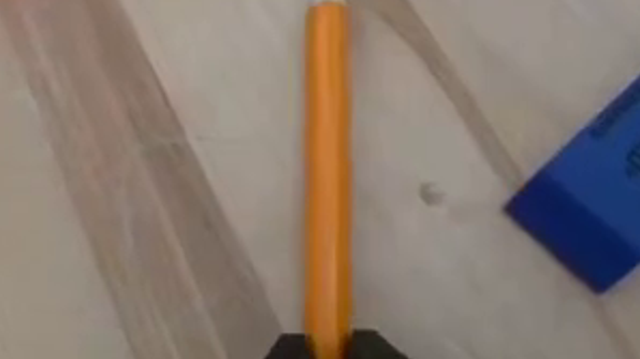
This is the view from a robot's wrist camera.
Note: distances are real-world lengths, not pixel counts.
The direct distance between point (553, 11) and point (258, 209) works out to 0.06 m.
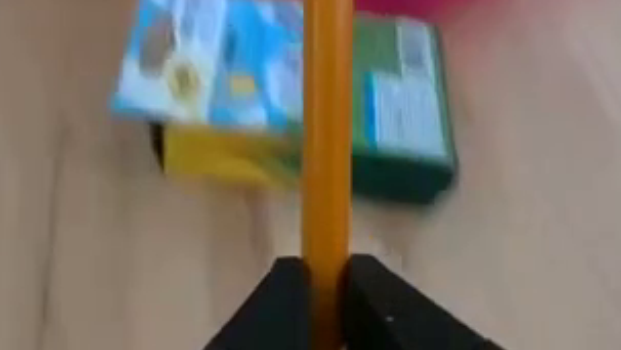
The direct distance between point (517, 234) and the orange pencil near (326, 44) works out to 0.18 m.
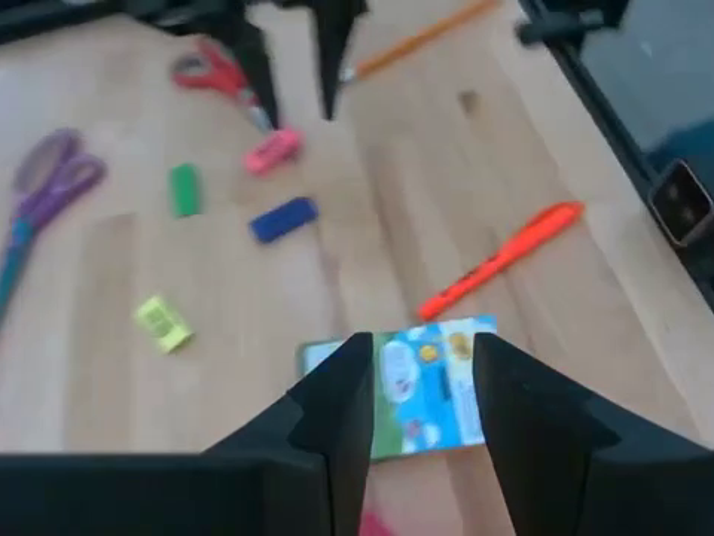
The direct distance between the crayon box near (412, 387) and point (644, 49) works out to 1.52 m.
